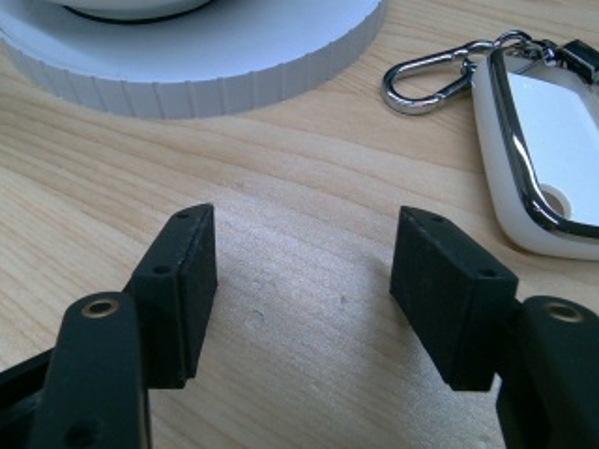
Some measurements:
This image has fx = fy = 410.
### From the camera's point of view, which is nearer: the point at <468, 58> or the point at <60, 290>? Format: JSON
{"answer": "point at <60, 290>"}

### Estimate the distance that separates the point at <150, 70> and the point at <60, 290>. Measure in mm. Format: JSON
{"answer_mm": 72}

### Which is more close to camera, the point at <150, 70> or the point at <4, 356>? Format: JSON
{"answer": "point at <4, 356>"}

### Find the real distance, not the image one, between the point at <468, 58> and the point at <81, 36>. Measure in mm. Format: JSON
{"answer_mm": 135}

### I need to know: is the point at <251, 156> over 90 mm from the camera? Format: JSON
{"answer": true}

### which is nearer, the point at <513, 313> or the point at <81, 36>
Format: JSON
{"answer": "point at <513, 313>"}

